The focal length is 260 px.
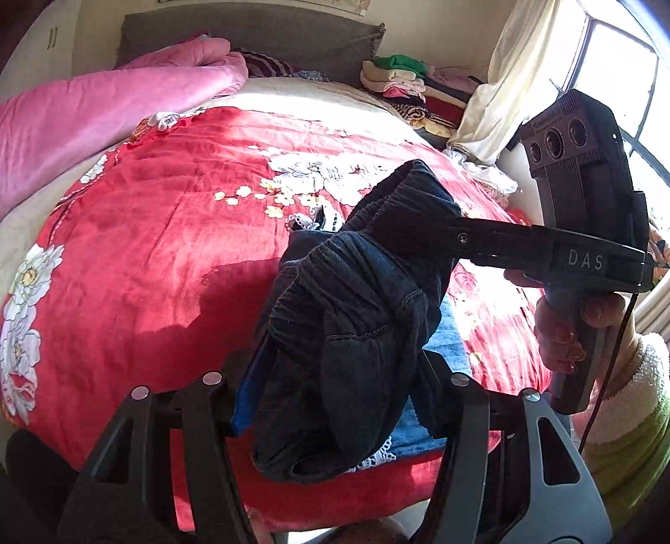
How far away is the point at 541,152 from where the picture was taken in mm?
122

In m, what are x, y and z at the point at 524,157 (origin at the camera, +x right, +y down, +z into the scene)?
(1.409, -0.817, 1.407)

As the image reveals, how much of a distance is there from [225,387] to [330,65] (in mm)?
2162

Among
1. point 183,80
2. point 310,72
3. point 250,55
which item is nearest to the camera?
point 183,80

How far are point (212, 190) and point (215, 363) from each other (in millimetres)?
231

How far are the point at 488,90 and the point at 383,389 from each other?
2.105 m

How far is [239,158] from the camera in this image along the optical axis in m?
0.370

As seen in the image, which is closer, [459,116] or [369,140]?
[369,140]

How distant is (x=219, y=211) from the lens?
28.3 cm

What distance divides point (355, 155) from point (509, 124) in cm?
162.5

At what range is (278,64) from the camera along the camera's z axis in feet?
4.191

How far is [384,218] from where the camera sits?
0.107m

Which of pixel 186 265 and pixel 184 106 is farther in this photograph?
pixel 184 106

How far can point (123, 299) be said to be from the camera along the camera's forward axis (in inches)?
6.83

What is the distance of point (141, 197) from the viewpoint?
0.855 feet

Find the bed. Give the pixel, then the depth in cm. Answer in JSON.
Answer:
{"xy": [147, 234], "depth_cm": 23.1}

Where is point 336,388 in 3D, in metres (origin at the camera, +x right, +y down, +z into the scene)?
(0.001, 0.044, 0.086)

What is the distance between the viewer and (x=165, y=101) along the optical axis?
0.460 m
